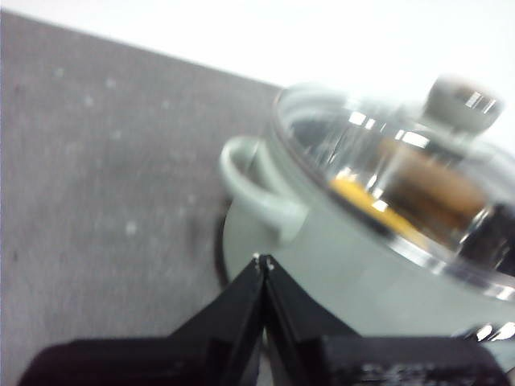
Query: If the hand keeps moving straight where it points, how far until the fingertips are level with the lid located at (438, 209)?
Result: About 0.204 metres.
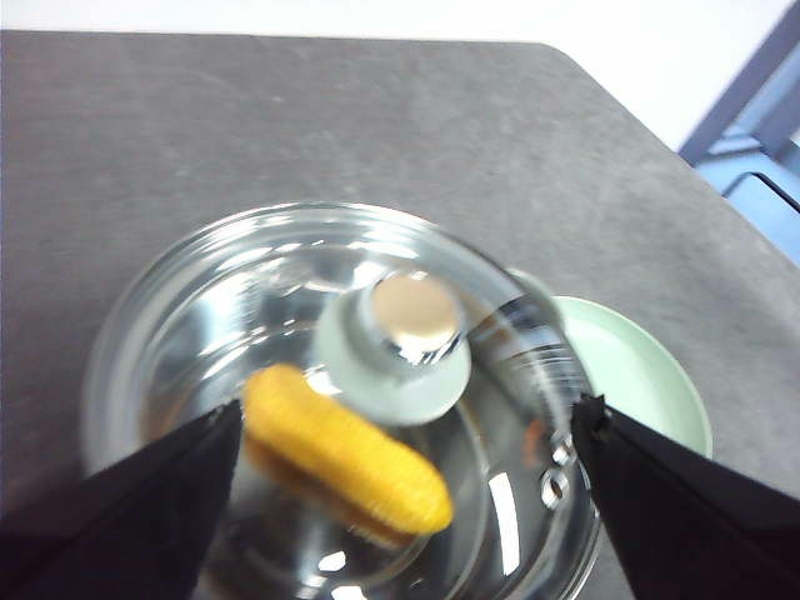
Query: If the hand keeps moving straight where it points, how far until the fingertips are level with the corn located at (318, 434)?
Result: About 0.129 metres.
